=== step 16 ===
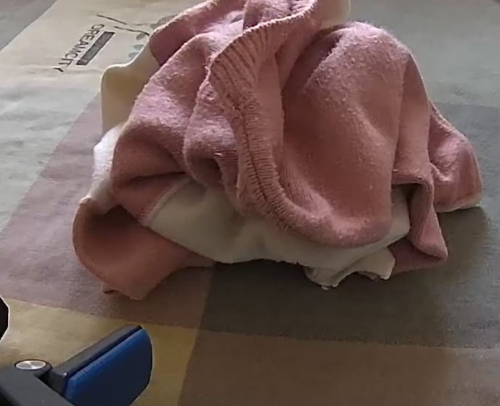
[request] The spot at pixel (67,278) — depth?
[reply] 34.4 cm
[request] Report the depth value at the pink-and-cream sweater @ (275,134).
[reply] 23.1 cm
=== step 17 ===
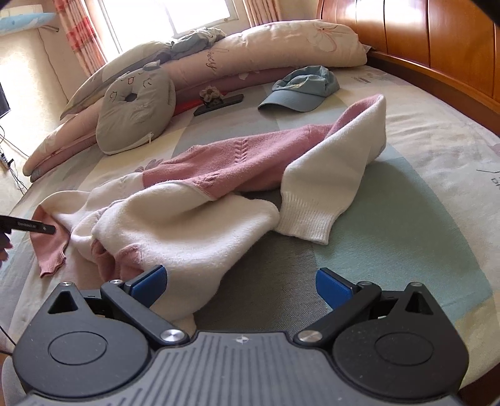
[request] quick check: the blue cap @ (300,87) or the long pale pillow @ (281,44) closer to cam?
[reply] the blue cap
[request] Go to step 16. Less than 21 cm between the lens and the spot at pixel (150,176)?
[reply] no
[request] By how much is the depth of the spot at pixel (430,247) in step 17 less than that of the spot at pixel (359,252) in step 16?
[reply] 11.2 cm
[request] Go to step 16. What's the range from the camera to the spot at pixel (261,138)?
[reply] 22.0 cm
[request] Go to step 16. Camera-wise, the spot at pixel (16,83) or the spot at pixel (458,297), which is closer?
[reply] the spot at pixel (458,297)
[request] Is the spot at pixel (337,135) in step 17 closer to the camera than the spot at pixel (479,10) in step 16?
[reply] yes
